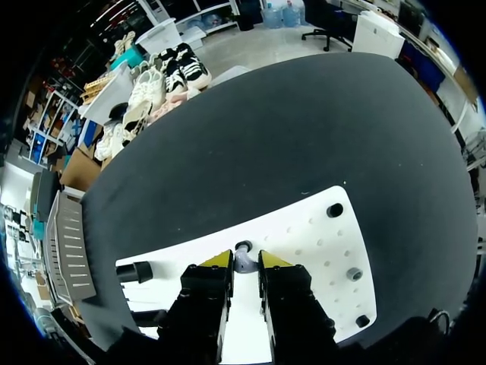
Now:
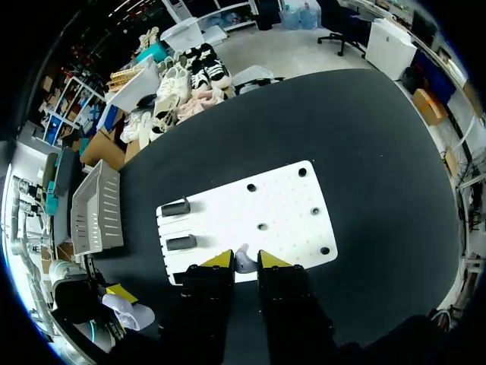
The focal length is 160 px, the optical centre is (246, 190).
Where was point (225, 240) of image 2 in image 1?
hidden
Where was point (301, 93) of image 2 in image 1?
[309, 76]
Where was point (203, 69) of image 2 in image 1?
[179, 69]
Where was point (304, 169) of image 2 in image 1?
[339, 206]
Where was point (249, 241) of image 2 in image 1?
[249, 324]
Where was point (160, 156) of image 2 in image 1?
[114, 184]
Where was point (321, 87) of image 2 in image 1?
[334, 70]
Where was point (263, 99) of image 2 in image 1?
[252, 87]
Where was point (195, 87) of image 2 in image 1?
[169, 90]
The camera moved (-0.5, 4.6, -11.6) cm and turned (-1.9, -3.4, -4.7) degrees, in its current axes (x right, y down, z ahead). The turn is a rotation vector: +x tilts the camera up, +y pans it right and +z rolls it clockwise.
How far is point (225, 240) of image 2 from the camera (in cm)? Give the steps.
Match in image 1: hidden, so can't triangulate
Depth ≈ 24.2 cm
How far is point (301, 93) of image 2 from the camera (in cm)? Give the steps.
Match in image 1: (309, 76)
Lens distortion: too large to triangulate
Depth ≈ 27.1 cm
